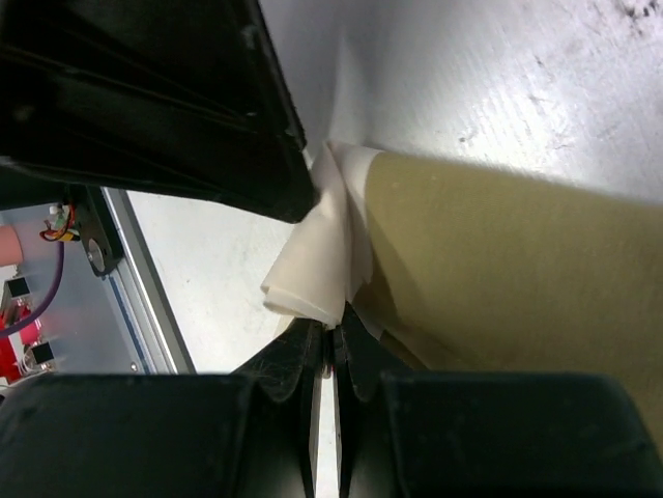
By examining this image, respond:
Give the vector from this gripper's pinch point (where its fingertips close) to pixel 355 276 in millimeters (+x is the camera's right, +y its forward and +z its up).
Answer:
(12, -16, 9)

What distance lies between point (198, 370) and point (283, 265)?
20.5cm

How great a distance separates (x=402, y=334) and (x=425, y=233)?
0.110 feet

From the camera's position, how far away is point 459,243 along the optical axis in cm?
10.7

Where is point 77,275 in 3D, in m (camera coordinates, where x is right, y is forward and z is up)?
(-0.292, 0.468, -0.032)

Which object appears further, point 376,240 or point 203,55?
point 376,240

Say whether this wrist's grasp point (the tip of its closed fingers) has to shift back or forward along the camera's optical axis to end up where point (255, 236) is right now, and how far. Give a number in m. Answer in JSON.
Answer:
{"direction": "forward", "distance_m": 0.049}

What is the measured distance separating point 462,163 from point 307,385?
0.078 m

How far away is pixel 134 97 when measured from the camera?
8.8 centimetres

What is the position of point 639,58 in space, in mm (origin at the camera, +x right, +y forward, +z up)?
(65, 85, 40)

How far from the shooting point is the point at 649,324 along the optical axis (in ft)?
0.270

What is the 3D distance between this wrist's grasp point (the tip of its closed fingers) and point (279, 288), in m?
0.036

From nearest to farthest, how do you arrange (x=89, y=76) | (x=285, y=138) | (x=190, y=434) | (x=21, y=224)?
(x=190, y=434), (x=89, y=76), (x=285, y=138), (x=21, y=224)

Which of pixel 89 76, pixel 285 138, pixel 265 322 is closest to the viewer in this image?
pixel 89 76

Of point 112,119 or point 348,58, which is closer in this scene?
point 112,119

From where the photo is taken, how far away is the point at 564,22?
0.092 metres

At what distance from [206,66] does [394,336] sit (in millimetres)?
93

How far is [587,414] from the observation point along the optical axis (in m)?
0.031

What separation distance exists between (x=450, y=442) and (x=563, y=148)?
0.302ft

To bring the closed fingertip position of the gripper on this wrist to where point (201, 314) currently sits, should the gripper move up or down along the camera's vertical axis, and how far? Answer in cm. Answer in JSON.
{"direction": "down", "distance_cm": 2.4}

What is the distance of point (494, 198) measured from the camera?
0.105 metres

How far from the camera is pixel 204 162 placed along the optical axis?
10.5cm

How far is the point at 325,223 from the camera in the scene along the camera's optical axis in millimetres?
124

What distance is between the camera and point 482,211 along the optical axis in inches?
4.15

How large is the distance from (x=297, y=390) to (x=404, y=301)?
0.209 ft

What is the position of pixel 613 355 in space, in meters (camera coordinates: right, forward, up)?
(0.061, 0.087, -0.023)

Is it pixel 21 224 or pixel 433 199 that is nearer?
pixel 433 199
